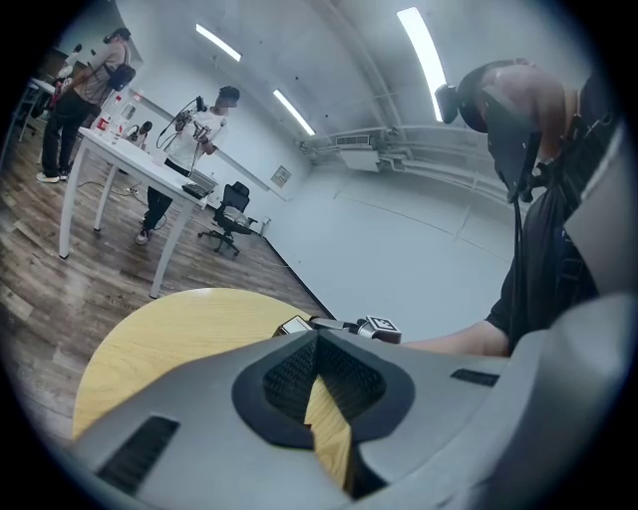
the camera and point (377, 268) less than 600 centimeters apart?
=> Yes
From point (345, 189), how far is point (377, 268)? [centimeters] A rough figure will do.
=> That's roughly 217 centimeters.
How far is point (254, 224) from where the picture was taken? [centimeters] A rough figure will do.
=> Depth: 466 centimeters.
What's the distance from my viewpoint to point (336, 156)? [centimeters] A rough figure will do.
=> Depth: 404 centimeters.
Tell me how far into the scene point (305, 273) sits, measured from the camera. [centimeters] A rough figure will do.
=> I'd estimate 329 centimeters.
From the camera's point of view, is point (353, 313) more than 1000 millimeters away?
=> Yes
